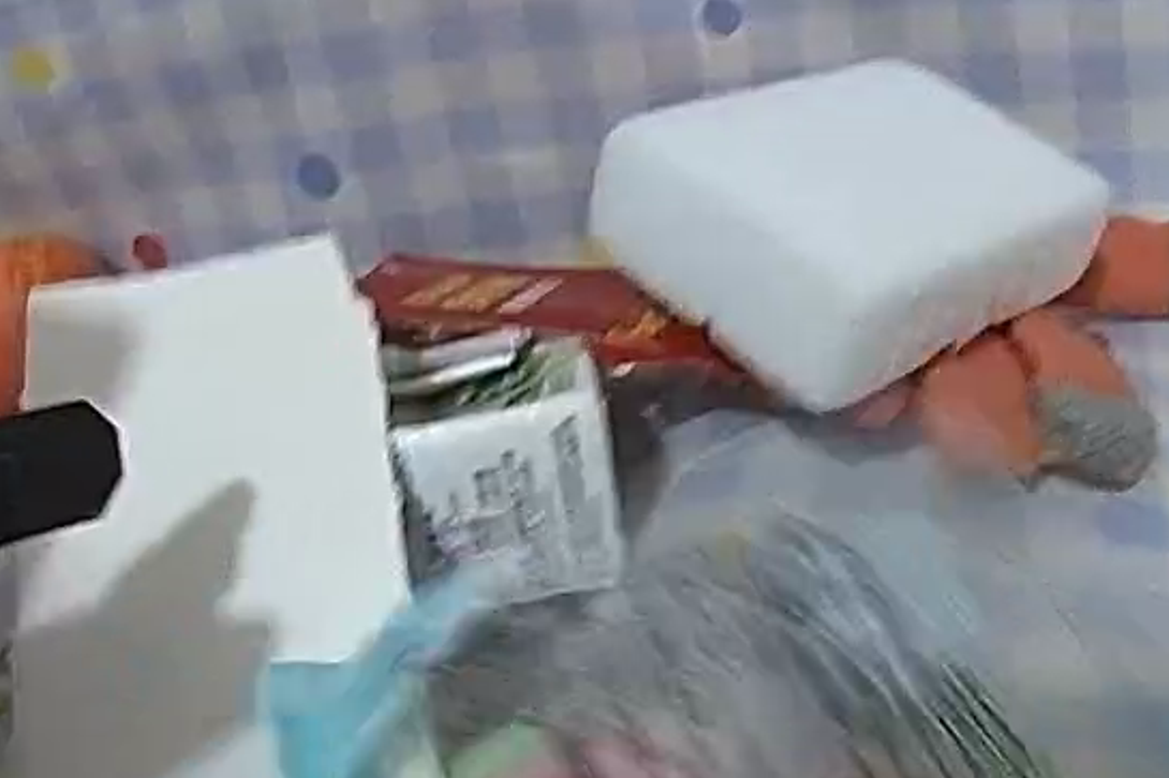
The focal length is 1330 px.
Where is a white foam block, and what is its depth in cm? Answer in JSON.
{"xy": [844, 226], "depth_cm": 25.2}
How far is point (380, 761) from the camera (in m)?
0.21
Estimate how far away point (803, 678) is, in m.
0.24
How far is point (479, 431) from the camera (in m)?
0.25
